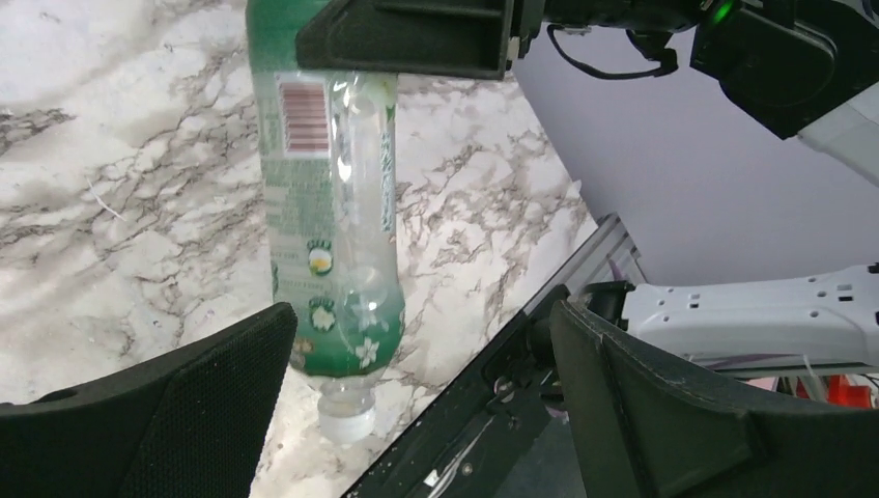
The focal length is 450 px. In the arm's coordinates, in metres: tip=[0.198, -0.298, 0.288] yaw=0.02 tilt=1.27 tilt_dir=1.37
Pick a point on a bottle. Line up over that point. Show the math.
Bottle: at (324, 109)
Where the gripper would land: (341, 335)
Gap right in the picture ≈ -0.029 m
Gap up in the picture ≈ 0.085 m
Picture right, in the arm's axes = (cos(yaw), sin(yaw)) = (cos(0.02), sin(0.02)) = (1.000, 0.020)
Picture up, in the arm's axes = (-sin(yaw), cos(yaw)) = (-0.020, 1.000)
Move = gap right · picture right + gap up · picture up = -0.029 · (1.000, 0.020) + 0.085 · (-0.020, 1.000) = (-0.031, 0.084) m
New position = tip + move = (0.198, -0.298) + (-0.031, 0.084) = (0.167, -0.214) m
Length of the move = √((-0.031)² + 0.084²) = 0.090 m
Lined up already (within 0.02 m)? 0.090 ≥ 0.02, so no
